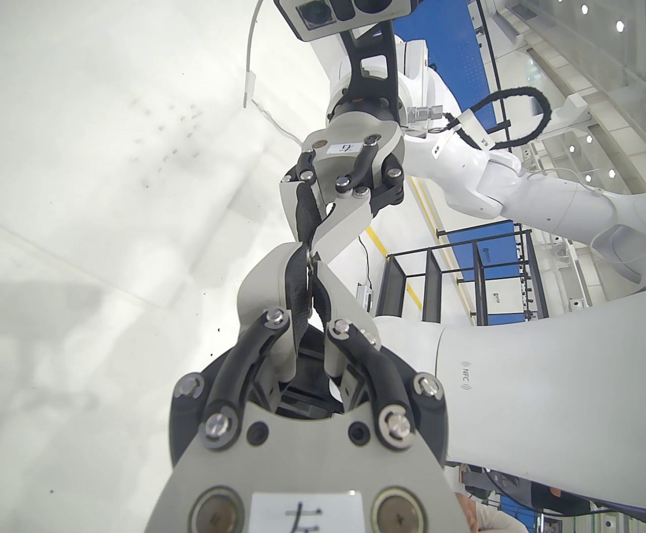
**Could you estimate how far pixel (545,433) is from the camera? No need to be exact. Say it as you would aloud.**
twenty-six centimetres

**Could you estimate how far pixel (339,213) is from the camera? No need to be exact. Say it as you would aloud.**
fourteen centimetres

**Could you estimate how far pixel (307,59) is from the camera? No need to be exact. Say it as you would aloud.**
forty-eight centimetres

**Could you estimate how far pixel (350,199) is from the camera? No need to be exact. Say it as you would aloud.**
fifteen centimetres

